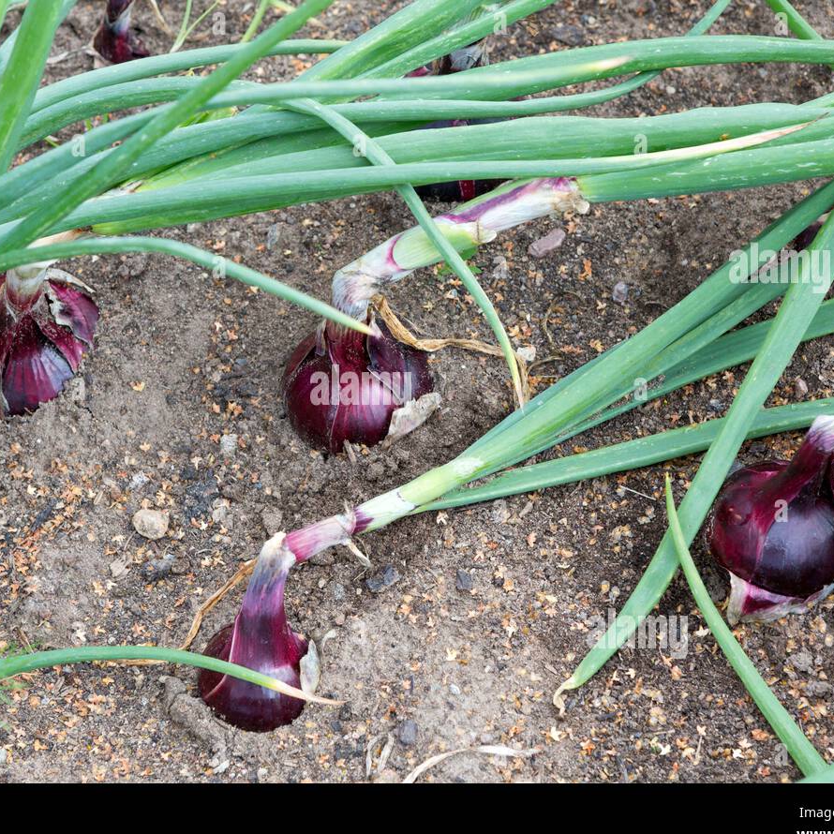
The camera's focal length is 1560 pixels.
Q: Can you estimate how wide the red onion @ 260,652 actually is?
A: 5.2 centimetres
Q: depth from camera for the red onion @ 260,652
A: 74.1 centimetres
